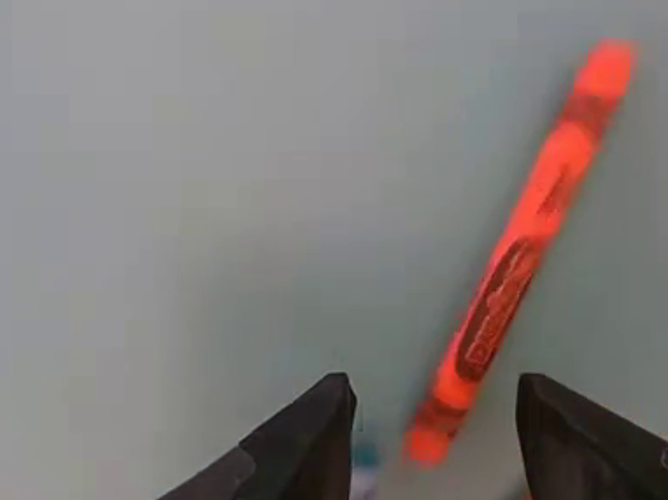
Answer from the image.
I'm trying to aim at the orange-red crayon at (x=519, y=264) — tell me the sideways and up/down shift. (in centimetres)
Right 1.6 cm and up 2.5 cm
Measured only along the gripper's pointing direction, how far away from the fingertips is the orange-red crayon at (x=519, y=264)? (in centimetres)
0.8 cm
